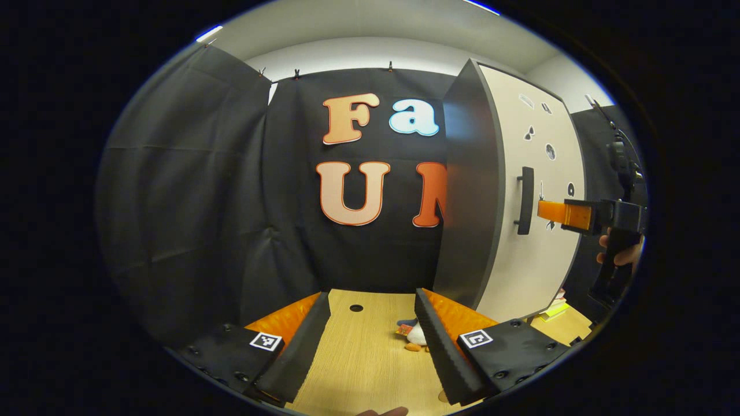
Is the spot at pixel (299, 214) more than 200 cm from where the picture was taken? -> no
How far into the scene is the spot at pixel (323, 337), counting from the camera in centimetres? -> 48.1
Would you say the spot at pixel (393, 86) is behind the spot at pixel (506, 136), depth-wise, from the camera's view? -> yes
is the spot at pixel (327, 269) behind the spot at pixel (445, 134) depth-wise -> yes
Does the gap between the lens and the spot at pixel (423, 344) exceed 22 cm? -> yes
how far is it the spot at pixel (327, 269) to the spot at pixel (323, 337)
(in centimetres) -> 43.4
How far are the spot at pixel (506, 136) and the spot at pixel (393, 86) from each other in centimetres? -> 76.0
